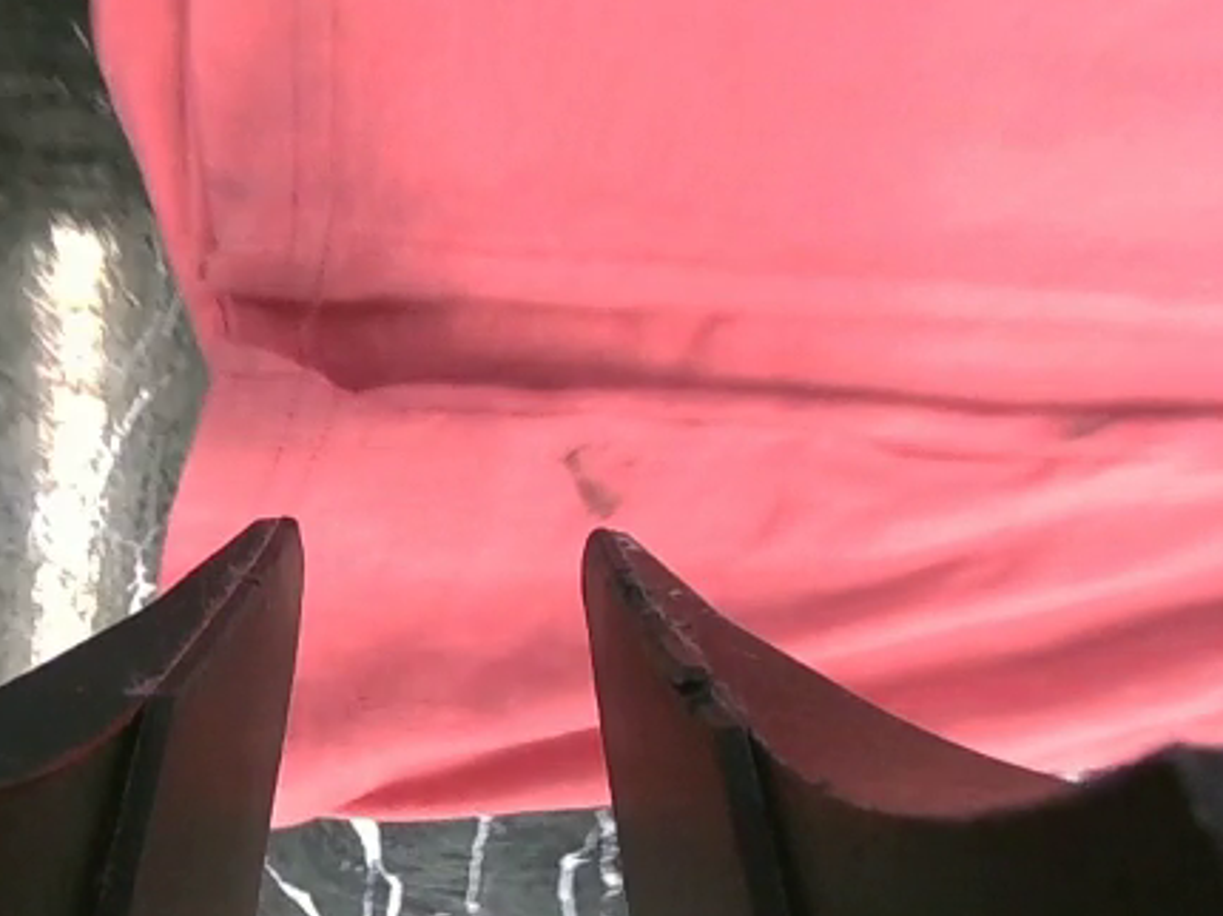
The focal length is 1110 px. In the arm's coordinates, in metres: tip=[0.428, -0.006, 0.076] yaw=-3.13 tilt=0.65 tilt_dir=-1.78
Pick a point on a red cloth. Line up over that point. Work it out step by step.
Red cloth: pixel (789, 152)
Where the gripper would land: (397, 453)
Gap right in the picture ≈ 0.071 m
Gap up in the picture ≈ 0.053 m
Picture right, in the arm's axes = (cos(yaw), sin(yaw)) = (cos(-3.13), sin(-3.13)) = (-1.000, -0.012)
Picture up, in the arm's axes = (-sin(yaw), cos(yaw)) = (0.012, -1.000)
Move = gap right × picture right + gap up × picture up = 0.071 × (-1.000, -0.012) + 0.053 × (0.012, -1.000) = (-0.070, -0.054) m
Goal = tip + move = (0.428, -0.006) + (-0.070, -0.054) = (0.358, -0.060) m
Distance to move = √((-0.070)² + (-0.054)²) = 0.088 m
Lined up before moving (within 0.02 m)? 0.088 ≥ 0.02, so no
